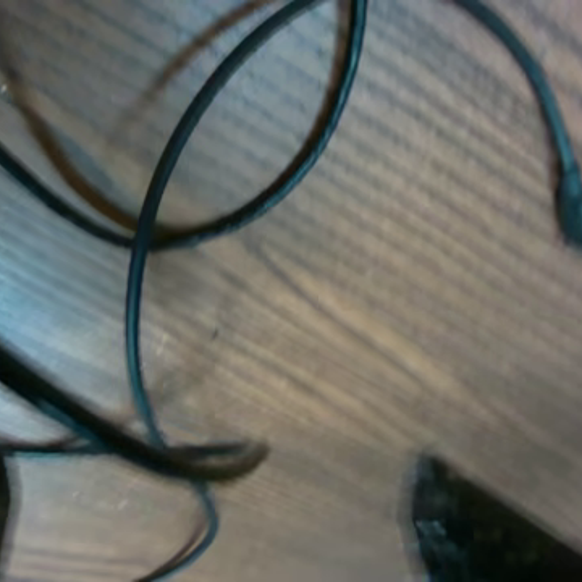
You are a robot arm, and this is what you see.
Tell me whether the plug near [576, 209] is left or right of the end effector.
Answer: right
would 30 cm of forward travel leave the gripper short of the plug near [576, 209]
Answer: nope
